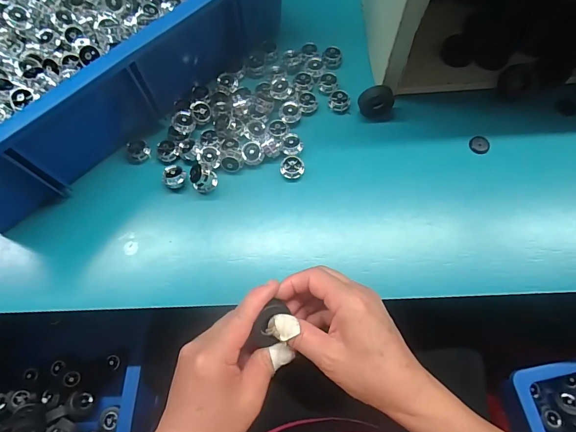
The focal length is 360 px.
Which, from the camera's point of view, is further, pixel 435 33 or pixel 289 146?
pixel 435 33

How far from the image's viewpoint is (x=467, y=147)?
40.8 cm

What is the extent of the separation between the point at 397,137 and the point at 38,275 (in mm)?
405

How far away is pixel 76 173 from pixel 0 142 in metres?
0.104

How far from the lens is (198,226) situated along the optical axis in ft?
1.219

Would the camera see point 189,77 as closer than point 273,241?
No

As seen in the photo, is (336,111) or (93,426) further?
(93,426)

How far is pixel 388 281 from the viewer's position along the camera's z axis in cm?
34.5

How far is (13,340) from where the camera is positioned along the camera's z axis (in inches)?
22.05

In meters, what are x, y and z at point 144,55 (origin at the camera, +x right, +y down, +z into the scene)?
(-0.132, -0.147, 0.332)

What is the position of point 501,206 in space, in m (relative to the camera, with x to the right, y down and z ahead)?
(0.225, -0.010, 0.381)

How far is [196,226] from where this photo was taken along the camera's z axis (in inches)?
14.62

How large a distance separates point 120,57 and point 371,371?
12.86 inches

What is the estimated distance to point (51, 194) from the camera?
1.222 feet

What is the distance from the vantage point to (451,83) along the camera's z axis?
0.434 meters

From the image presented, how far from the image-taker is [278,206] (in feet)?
1.244

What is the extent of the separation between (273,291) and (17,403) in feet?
1.536

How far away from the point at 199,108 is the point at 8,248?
9.63 inches

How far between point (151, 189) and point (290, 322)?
21.4cm

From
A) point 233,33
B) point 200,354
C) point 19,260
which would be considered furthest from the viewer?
point 233,33

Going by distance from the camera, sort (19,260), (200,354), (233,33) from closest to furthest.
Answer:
(200,354), (19,260), (233,33)

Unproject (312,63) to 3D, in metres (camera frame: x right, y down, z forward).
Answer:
(0.029, -0.185, 0.439)

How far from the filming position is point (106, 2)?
1.357ft
